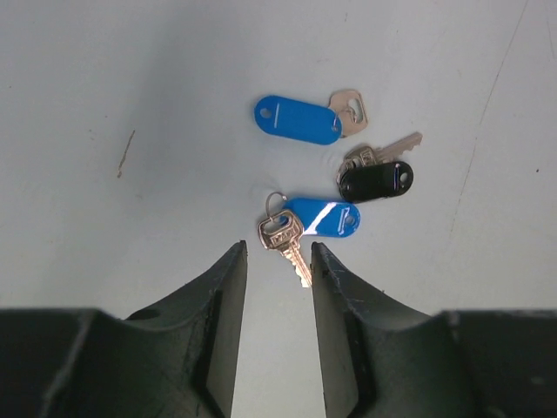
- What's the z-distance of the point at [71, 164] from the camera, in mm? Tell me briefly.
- It's about 167 mm away.
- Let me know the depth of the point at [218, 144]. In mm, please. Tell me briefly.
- 182 mm or so.
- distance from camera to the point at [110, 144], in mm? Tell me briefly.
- 169 mm.
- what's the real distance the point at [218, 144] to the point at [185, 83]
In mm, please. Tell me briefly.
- Estimated: 35 mm.
